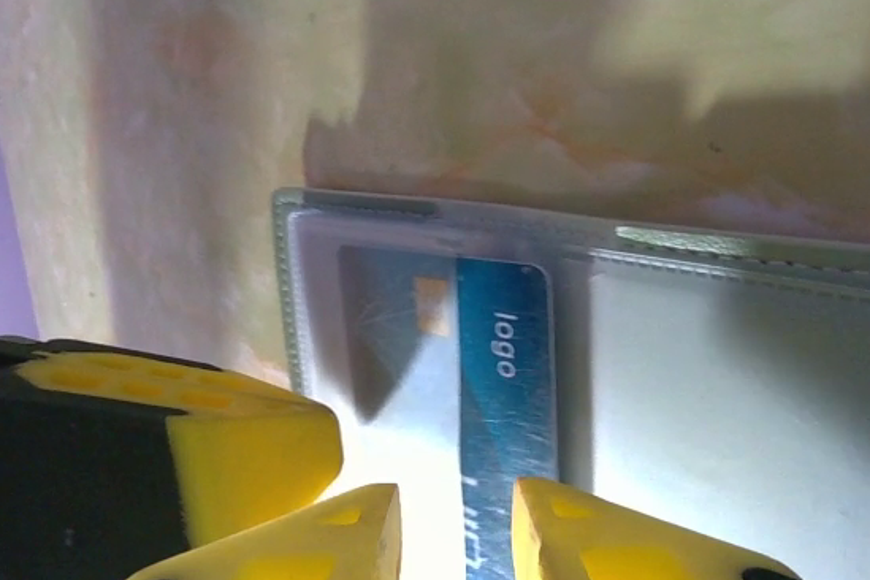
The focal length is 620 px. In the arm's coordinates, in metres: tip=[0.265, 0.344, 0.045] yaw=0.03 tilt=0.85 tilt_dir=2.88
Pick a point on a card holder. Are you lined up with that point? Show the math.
Card holder: pixel (751, 401)
Where the gripper would land if lowered vertically: (555, 453)
Error right in the image ≈ 0.032 m
Error up in the image ≈ 0.020 m
Image right, in the arm's axes = (cos(yaw), sin(yaw)) = (cos(0.03), sin(0.03)) = (1.000, 0.030)
Image up, in the arm's axes = (-sin(yaw), cos(yaw)) = (-0.030, 1.000)
Move = error right × image right + error up × image up = 0.032 × (1.000, 0.030) + 0.020 × (-0.030, 1.000) = (0.031, 0.021) m
Target = tip + move = (0.265, 0.344) + (0.031, 0.021) = (0.296, 0.365) m
Distance to move = √(0.031² + 0.021²) = 0.037 m
Lined up (within 0.02 m)? 0.037 ≥ 0.02, so no
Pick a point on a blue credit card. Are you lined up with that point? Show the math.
Blue credit card: pixel (506, 339)
Where the gripper would land if lowered vertically: (555, 453)
Error right in the image ≈ -0.009 m
Error up in the image ≈ 0.020 m
Image right, in the arm's axes = (cos(yaw), sin(yaw)) = (cos(0.03), sin(0.03)) = (1.000, 0.030)
Image up, in the arm's axes = (-sin(yaw), cos(yaw)) = (-0.030, 1.000)
Move = error right × image right + error up × image up = -0.009 × (1.000, 0.030) + 0.020 × (-0.030, 1.000) = (-0.010, 0.020) m
Target = tip + move = (0.265, 0.344) + (-0.010, 0.020) = (0.255, 0.364) m
Distance to move = √((-0.010)² + 0.020²) = 0.022 m
Lined up (within 0.02 m)? 0.022 ≥ 0.02, so no
